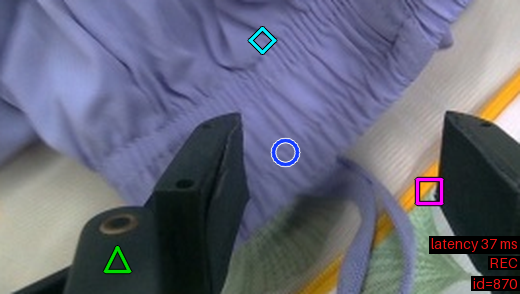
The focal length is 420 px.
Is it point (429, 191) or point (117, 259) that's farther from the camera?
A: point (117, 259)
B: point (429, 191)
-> B: point (429, 191)
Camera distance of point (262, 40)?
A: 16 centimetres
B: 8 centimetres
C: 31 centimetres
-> A: 16 centimetres
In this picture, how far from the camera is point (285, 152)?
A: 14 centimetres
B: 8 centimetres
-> A: 14 centimetres
